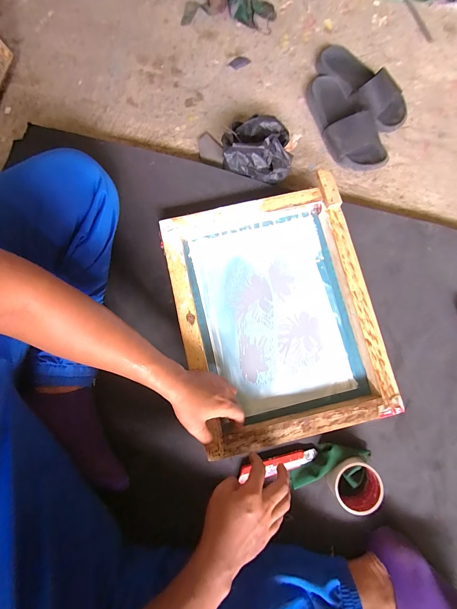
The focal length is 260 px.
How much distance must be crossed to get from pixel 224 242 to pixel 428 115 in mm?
653

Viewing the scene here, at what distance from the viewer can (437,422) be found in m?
0.542

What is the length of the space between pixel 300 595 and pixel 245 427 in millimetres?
240

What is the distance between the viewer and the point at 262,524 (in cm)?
36.5

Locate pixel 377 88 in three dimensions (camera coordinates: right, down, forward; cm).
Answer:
(36.0, -52.1, 63.6)

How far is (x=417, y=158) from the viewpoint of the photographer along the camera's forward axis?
681 mm

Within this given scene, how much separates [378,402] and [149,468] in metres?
0.438

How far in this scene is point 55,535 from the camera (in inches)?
15.52

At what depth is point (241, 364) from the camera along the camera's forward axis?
1.774 feet

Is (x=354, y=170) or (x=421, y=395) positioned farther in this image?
(x=354, y=170)

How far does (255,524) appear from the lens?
14.19 inches

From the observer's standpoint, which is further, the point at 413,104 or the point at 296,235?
the point at 413,104

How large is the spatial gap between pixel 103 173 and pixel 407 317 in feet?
2.266

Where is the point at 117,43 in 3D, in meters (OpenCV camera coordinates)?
(-0.289, -0.684, 0.689)

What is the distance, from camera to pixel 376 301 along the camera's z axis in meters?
0.595

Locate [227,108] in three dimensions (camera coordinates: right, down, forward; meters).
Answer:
(-0.001, -0.505, 0.678)

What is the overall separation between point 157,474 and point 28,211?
49.2 centimetres

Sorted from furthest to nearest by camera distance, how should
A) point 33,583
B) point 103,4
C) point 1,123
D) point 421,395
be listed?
point 103,4 > point 1,123 > point 421,395 > point 33,583

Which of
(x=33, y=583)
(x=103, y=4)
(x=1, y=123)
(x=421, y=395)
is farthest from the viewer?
(x=103, y=4)

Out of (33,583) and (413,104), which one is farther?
(413,104)

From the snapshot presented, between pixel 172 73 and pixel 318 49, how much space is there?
0.394 meters

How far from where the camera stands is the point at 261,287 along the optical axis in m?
0.565

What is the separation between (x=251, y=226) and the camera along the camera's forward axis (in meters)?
0.585
